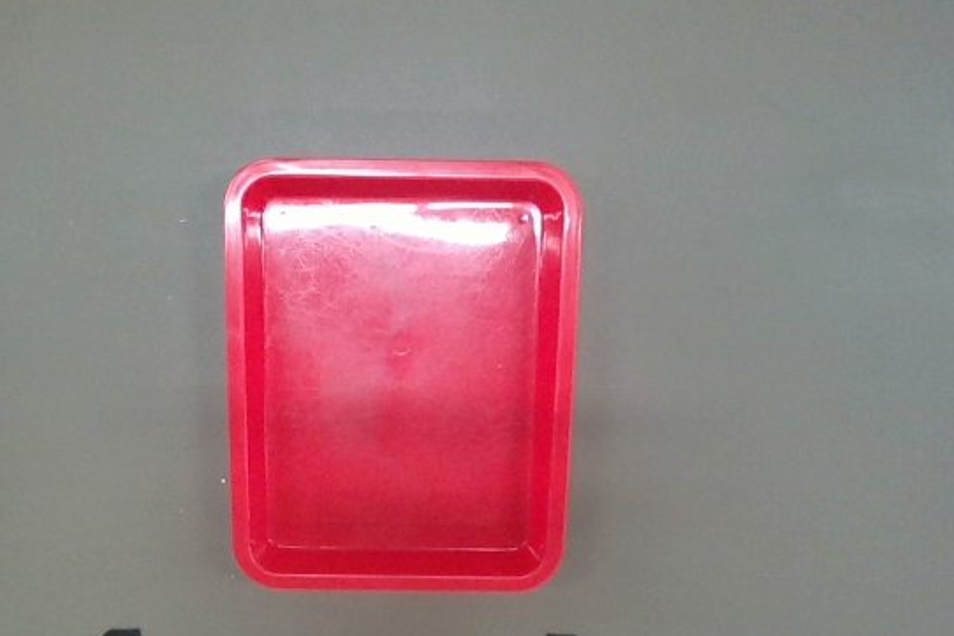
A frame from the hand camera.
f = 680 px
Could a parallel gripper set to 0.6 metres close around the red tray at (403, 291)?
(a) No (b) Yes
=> b
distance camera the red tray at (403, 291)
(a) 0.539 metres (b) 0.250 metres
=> a
